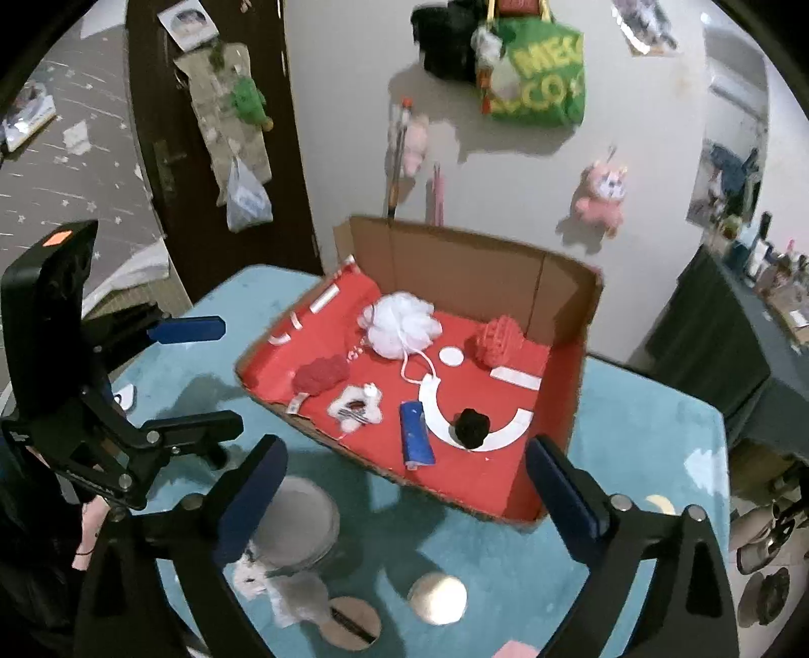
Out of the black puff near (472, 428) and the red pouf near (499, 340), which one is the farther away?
Probably the red pouf.
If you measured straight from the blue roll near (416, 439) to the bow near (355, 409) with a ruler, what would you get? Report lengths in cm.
roughly 7.8 cm
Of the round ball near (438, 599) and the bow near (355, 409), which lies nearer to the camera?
Should be the round ball.
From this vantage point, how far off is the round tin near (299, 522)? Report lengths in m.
I'd estimate 0.151 m.
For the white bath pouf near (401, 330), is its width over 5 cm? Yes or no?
yes
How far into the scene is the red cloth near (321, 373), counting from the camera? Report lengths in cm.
The depth is 35.6 cm.
